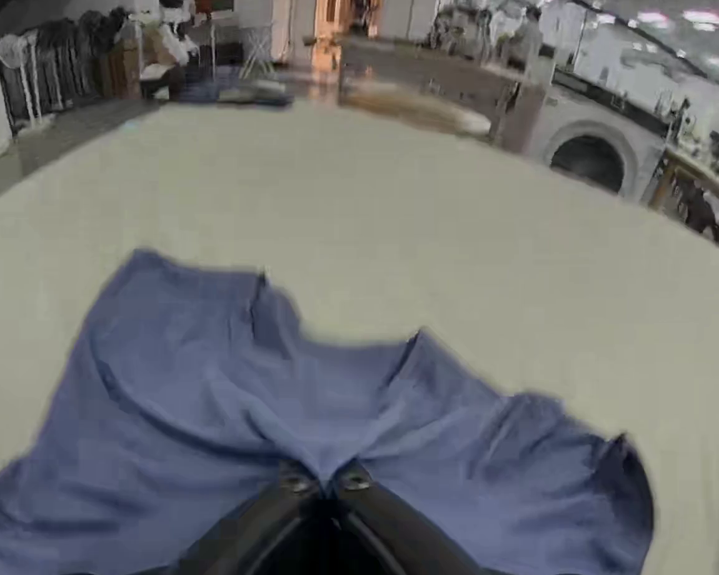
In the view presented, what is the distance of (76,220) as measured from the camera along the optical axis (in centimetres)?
35.4

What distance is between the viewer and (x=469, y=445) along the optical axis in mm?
240

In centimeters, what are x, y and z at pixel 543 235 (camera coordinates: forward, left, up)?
(53.4, -30.0, 8.5)

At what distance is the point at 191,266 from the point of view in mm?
325

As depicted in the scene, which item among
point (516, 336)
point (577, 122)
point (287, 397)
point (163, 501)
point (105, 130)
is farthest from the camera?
point (105, 130)

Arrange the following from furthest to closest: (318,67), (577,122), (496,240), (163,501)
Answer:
(318,67) → (577,122) → (496,240) → (163,501)

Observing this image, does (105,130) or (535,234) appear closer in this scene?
(535,234)

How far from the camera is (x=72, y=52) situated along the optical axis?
2654 mm

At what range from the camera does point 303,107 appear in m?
0.830

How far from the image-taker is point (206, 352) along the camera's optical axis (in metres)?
0.255

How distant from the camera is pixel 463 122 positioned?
5.098ft

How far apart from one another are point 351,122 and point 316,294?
59.5 centimetres

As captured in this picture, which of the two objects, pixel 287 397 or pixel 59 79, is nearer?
pixel 287 397

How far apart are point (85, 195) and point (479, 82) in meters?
1.449

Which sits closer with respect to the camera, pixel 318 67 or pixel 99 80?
pixel 99 80

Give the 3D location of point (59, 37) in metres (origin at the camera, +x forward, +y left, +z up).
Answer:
(2.249, 3.105, 2.789)

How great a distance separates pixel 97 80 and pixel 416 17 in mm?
4792

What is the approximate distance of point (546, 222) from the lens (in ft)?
1.882

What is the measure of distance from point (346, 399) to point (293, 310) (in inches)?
3.77

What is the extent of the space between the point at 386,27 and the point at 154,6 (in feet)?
12.863

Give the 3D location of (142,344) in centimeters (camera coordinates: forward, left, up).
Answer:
(24.8, 17.4, -4.5)

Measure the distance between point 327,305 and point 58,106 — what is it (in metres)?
4.676

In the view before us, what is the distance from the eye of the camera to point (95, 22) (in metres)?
2.568
